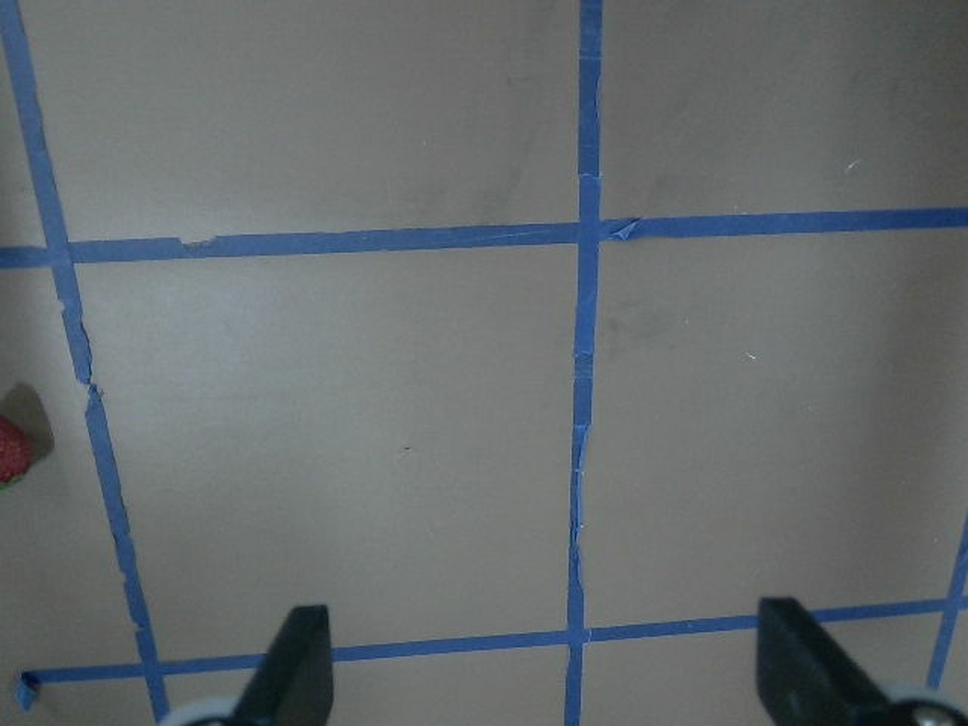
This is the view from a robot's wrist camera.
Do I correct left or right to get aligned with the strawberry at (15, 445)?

left

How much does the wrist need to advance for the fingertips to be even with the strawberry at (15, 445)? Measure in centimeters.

16.3

